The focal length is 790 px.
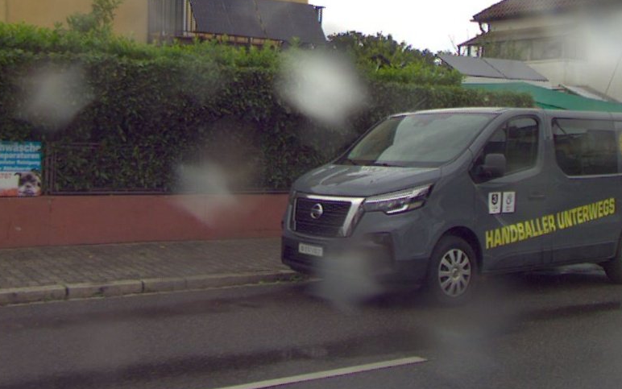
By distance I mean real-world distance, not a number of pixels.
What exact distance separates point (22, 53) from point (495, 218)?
555cm

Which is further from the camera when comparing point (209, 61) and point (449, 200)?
point (209, 61)

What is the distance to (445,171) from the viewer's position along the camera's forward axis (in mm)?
7885

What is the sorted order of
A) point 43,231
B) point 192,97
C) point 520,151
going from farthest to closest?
point 192,97 > point 43,231 > point 520,151

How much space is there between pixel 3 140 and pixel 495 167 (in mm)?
5654

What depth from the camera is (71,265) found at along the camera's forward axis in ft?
27.2

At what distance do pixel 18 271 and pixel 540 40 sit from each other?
2911 cm

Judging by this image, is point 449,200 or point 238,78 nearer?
point 449,200

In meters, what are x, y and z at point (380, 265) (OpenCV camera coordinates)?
(0.62, 0.63, 7.59)

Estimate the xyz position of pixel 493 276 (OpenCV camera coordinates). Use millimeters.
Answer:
(2050, 895, 9585)

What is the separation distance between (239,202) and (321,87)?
2.04 metres

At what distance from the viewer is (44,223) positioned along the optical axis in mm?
9505

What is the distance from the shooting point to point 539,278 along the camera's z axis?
9670 millimetres

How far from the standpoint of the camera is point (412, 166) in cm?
792

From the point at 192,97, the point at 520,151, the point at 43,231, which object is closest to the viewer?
the point at 520,151

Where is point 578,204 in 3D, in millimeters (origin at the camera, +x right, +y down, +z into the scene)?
(2920, 86, 9329)

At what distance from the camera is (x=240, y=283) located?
847 cm

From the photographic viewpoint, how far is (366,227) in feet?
24.8

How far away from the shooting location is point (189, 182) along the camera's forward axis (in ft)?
36.0

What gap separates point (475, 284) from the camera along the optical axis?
29.3ft

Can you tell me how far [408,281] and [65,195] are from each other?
4.45 meters

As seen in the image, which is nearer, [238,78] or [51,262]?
[51,262]

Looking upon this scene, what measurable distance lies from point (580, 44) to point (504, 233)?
83.1ft
